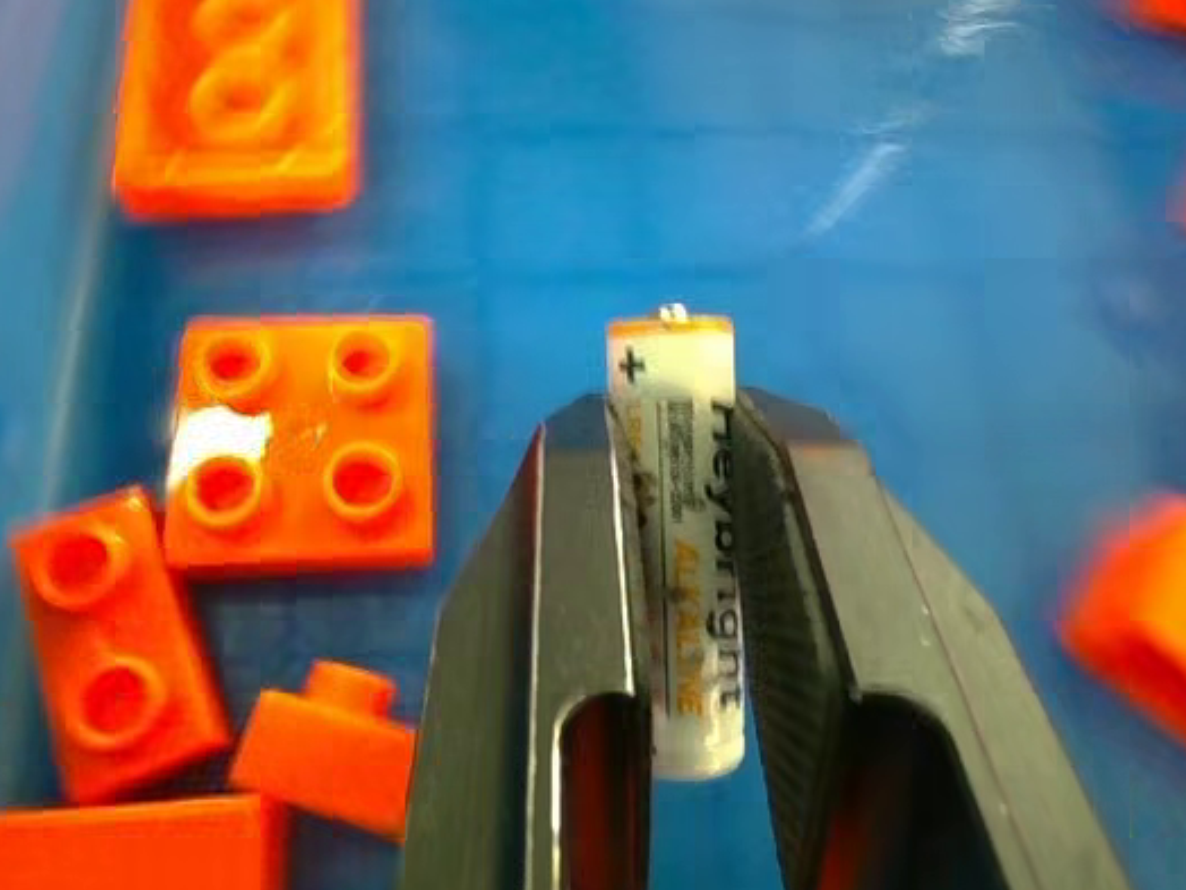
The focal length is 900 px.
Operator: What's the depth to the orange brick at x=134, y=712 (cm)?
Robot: roughly 10 centimetres
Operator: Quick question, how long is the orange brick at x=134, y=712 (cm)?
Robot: roughly 3 centimetres
